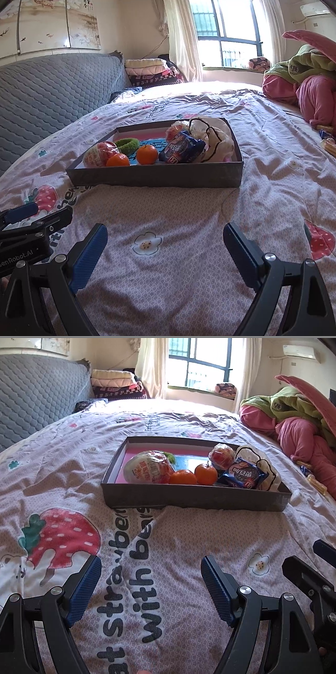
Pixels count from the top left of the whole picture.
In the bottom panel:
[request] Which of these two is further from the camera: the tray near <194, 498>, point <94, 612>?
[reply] tray near <194, 498>
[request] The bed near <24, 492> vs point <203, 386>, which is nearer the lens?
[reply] bed near <24, 492>
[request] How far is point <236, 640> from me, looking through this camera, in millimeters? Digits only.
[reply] 41
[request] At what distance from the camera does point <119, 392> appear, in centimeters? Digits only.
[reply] 146.1
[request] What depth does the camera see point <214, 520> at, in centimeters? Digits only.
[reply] 19.9
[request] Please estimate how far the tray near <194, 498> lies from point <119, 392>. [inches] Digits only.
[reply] 74.7
